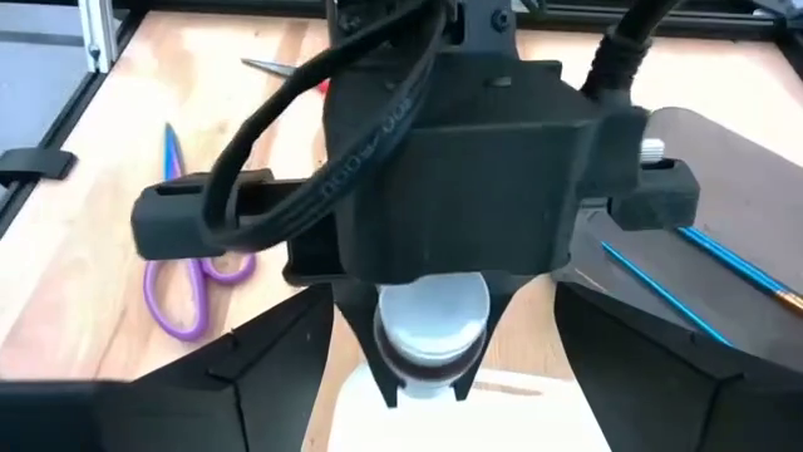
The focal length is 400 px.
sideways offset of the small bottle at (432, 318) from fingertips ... left by 0.1 inches
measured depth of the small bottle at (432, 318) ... 4.3 inches
